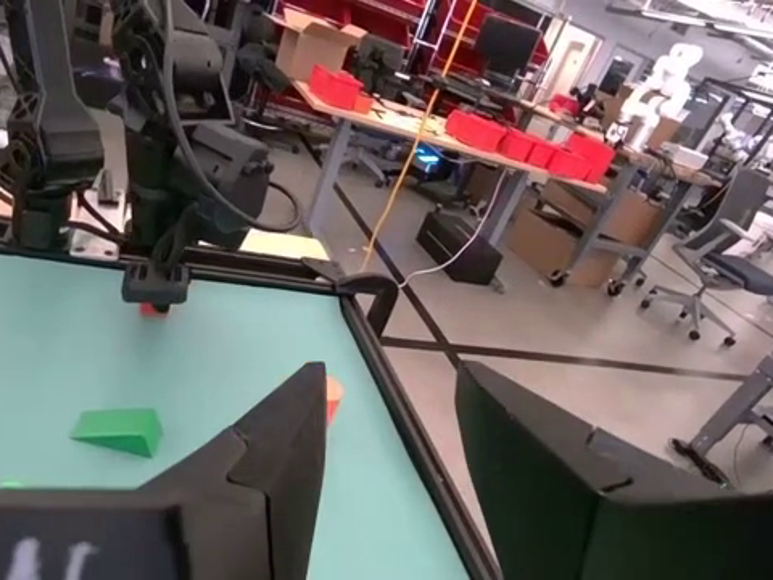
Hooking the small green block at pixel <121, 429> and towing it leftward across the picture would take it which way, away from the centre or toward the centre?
Away from the centre.
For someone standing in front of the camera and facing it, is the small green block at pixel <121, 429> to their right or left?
Right.
